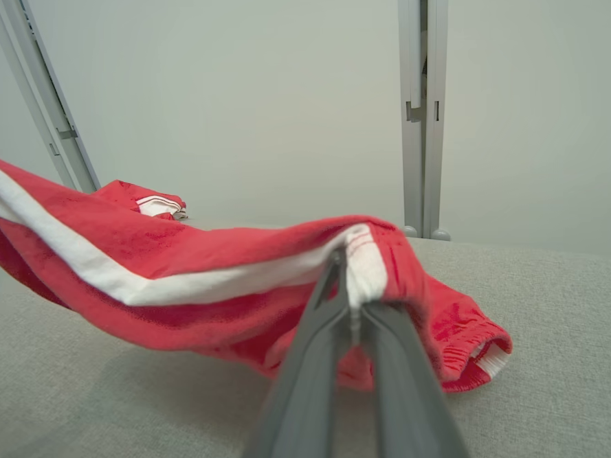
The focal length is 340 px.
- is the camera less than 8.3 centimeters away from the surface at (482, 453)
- Nope
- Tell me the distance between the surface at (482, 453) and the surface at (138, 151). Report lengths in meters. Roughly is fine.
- Roughly 1.06 meters
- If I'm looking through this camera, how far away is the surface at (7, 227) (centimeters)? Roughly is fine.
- Roughly 20 centimeters
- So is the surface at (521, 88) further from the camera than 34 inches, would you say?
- Nope
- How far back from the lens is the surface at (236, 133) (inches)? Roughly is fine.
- Roughly 33 inches
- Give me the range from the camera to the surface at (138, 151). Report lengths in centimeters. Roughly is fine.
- Roughly 101 centimeters
